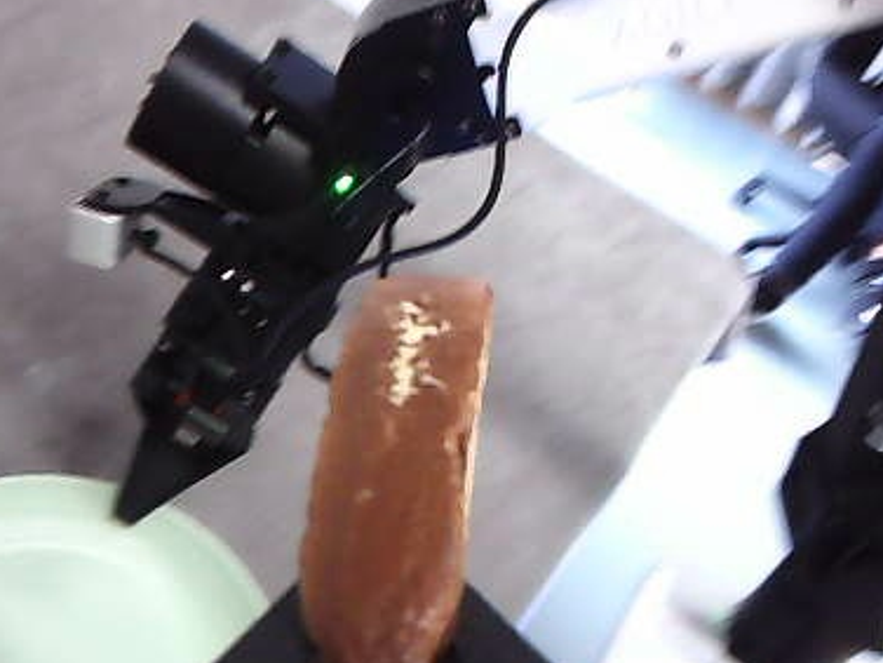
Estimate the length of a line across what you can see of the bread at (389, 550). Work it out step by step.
Actual span: about 1.5 cm
Edge pixels: (305, 541), (463, 558)
Apparent span = sqrt((463 - 305)^2 + (558 - 541)^2) = 159 px
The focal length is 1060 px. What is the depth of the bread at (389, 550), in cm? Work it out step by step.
Distance = focal length * actual span / apparent span = 1060 * 1.5 / 159 = 10.0 cm
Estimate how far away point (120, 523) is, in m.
0.523
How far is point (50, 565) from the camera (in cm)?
50.7
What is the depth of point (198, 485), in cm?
57.9
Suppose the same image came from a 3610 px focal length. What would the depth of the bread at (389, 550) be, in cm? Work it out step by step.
Distance = focal length * actual span / apparent span = 3610 * 1.5 / 159 = 34.1 cm
